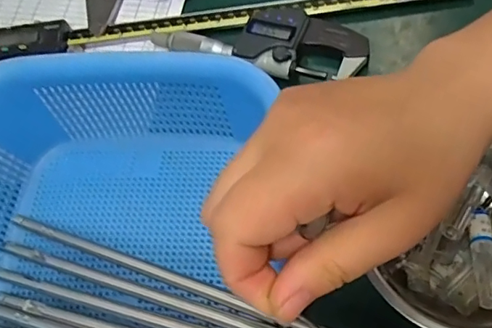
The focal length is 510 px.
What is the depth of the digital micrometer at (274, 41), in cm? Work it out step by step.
Opposite edges: (151, 35), (369, 56)
Actual span: about 16.1 cm
Span in pixels = sqrt((369 - 151)^2 + (56 - 35)^2) = 219 px
Depth = focal length * actual span / span in pixels = 510 * 16.1 / 219 = 37.5 cm
